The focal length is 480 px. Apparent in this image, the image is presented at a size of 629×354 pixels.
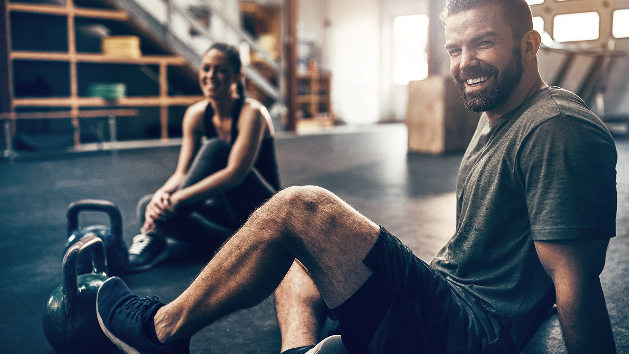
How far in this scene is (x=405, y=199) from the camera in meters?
3.89

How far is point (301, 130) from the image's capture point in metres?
11.5

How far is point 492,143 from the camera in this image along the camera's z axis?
1.20 metres

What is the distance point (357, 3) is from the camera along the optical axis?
13195 mm

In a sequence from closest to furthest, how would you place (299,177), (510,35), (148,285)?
(510,35) → (148,285) → (299,177)

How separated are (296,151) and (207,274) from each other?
601 centimetres

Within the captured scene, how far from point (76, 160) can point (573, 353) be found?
6.41 metres

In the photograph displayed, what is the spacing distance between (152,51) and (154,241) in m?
7.36

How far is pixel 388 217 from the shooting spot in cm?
329

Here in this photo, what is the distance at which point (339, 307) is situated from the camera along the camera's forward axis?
1080 millimetres

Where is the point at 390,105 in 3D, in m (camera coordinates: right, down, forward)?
(2.16, -2.03, 13.76)

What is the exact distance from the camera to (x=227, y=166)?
234 cm

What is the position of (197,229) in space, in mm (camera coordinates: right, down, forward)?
(-589, 264, 2430)

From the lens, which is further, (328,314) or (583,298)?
(328,314)

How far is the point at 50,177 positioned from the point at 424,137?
15.6 ft

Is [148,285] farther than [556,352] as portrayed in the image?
Yes

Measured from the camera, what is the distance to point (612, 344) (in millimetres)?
998

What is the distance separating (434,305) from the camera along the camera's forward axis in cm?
108

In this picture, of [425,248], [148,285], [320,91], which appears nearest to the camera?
[148,285]

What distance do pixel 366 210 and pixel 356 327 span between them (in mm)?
2435

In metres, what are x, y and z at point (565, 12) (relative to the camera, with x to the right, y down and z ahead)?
(5.08, -3.33, 9.79)

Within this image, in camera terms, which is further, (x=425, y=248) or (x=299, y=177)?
(x=299, y=177)

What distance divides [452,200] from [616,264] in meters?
1.63
